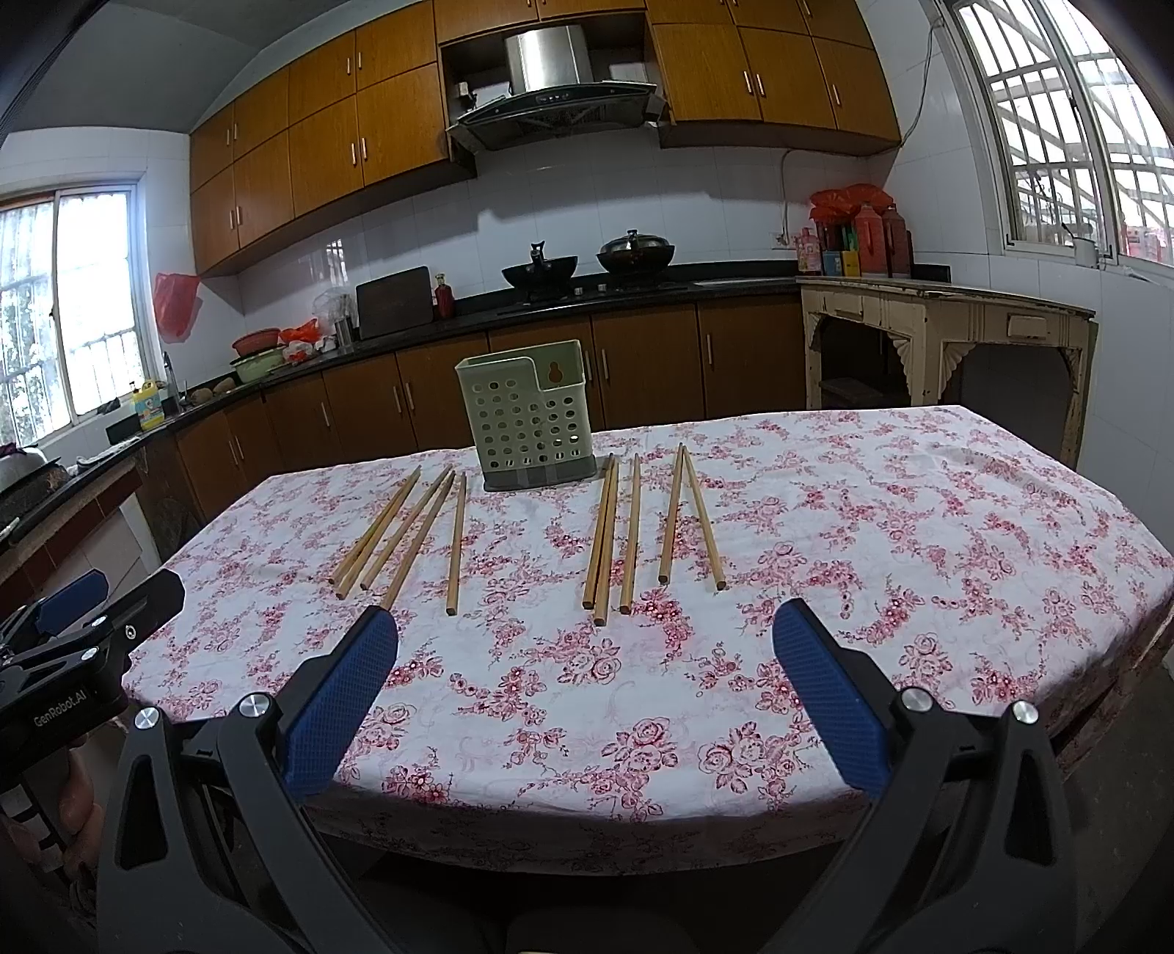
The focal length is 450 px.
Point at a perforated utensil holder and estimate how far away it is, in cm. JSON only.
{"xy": [523, 395], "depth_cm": 45.4}
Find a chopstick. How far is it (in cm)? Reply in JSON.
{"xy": [409, 558], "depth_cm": 38.7}
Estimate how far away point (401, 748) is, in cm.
20.5
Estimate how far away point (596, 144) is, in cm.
171.0
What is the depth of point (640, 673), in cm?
24.4
